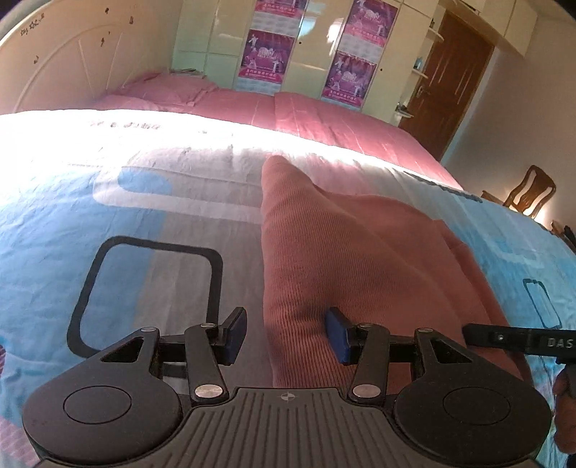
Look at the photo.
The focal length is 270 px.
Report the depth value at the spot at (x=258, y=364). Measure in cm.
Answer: around 16.7 cm
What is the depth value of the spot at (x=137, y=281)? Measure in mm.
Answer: around 184 mm
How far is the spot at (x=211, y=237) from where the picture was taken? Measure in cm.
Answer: around 23.4 cm
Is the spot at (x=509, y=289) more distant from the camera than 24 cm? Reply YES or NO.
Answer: YES
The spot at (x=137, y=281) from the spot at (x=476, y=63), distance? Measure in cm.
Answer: around 378.3 cm
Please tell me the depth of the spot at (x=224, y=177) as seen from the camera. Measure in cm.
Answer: around 30.1 cm
